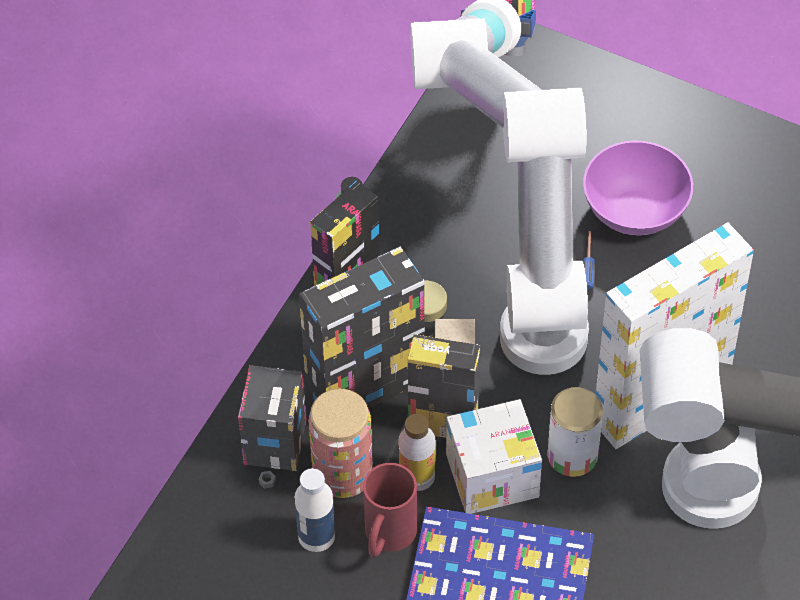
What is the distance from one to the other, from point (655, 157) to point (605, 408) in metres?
0.439

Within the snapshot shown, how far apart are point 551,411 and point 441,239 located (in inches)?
15.67

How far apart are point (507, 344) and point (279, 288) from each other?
3.133 feet

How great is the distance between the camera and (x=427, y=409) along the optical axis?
3.208 m

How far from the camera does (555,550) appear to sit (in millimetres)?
3145

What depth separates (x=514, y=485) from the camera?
3.162m

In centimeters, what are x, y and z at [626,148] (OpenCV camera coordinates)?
(31.8, -21.3, 346.4)

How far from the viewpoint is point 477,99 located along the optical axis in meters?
3.214

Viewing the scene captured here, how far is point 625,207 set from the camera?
346.3 centimetres

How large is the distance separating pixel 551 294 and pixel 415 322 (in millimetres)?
185

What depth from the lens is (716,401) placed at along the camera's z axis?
116.46 inches

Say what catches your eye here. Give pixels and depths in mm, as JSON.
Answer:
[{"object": "bottle", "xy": [418, 450], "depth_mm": 3134}, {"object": "box", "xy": [442, 379], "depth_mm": 3140}]

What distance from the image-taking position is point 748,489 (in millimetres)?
3112

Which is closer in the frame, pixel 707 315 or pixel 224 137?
pixel 707 315

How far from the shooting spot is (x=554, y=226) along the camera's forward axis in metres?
3.178

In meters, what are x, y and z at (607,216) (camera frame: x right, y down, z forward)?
(0.290, -0.117, 3.448)

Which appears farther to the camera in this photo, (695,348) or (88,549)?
(88,549)

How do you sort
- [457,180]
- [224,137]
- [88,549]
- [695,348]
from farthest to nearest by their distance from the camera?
1. [224,137]
2. [88,549]
3. [457,180]
4. [695,348]
